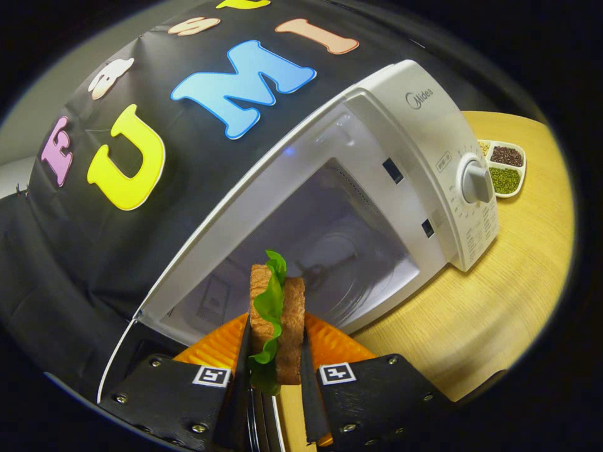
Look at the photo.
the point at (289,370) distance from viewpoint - 90mm
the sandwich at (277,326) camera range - 104mm
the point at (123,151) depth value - 378mm
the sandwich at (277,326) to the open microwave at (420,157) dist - 156mm
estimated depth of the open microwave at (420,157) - 116mm
